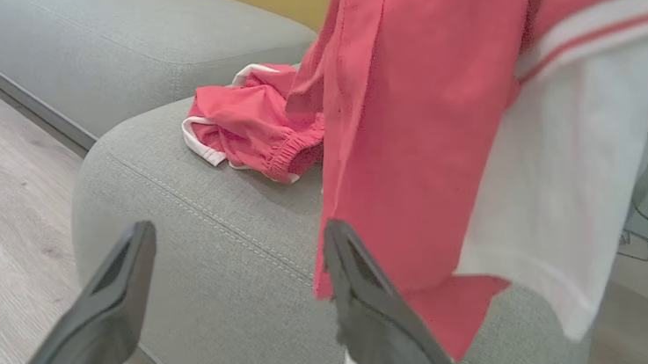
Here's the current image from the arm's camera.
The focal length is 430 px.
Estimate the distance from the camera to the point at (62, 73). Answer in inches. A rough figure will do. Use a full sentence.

Along the camera's viewing axis, the point at (62, 73) is 35 inches out.

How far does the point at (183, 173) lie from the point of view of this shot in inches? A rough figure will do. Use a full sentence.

From the viewpoint of this photo, the point at (183, 173) is 18 inches away.

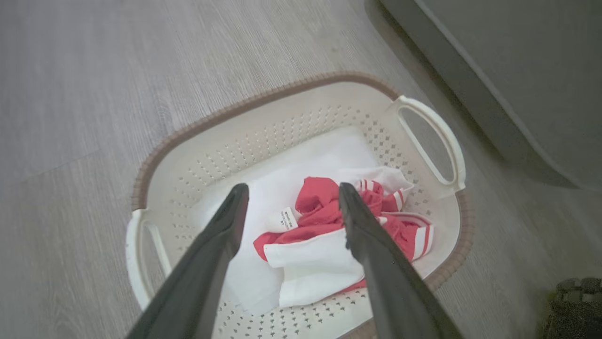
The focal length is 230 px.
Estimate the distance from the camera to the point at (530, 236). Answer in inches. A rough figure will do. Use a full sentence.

Along the camera's viewing axis, the point at (530, 236) is 15 inches out.

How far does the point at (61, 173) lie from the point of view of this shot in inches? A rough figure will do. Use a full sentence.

From the viewpoint of this photo, the point at (61, 173) is 14 inches away.

